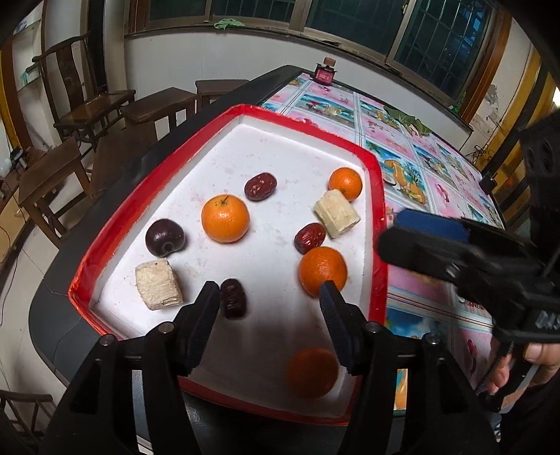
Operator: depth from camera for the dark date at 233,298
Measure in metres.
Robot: Estimated at 0.131 metres.
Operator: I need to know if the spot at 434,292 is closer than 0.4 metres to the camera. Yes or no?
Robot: yes
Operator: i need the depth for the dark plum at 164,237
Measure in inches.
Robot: Close to 5.4 inches.
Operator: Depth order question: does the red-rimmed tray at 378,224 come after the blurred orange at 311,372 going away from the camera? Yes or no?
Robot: yes
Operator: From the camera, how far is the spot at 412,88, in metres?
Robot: Looks like 0.923 metres.
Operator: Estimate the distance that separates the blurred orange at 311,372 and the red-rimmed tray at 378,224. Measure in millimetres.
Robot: I get 152 millimetres.
